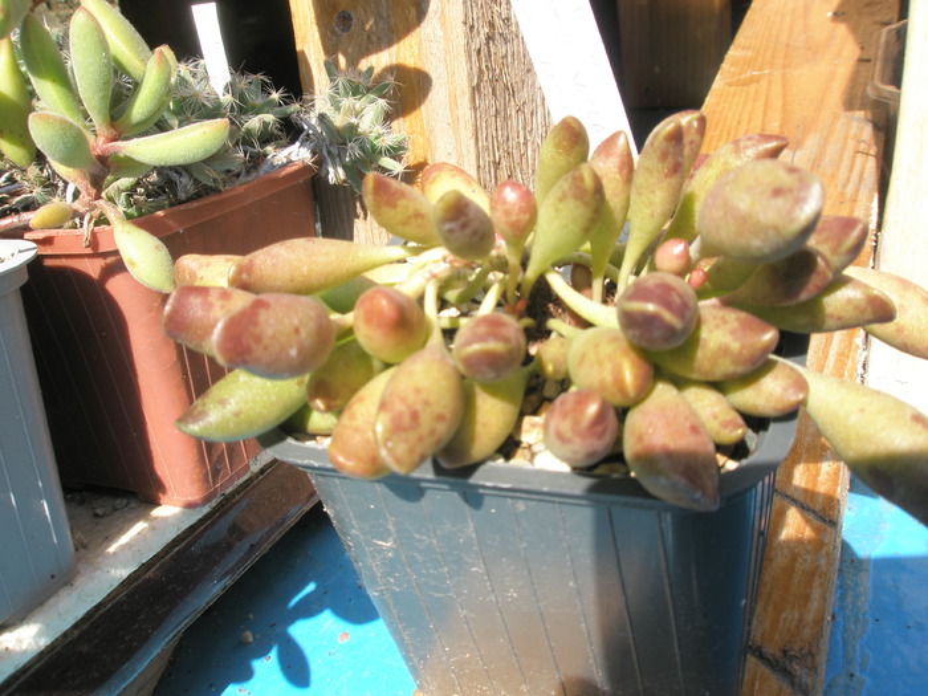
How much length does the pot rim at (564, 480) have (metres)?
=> 0.085 m
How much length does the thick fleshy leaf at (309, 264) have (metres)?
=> 0.031 m
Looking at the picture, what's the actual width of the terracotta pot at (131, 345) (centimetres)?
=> 8.3 cm
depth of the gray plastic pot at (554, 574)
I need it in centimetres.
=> 20.0 cm
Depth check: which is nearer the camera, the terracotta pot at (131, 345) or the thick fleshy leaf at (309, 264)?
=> The thick fleshy leaf
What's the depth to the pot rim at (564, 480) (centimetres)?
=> 18.9 cm
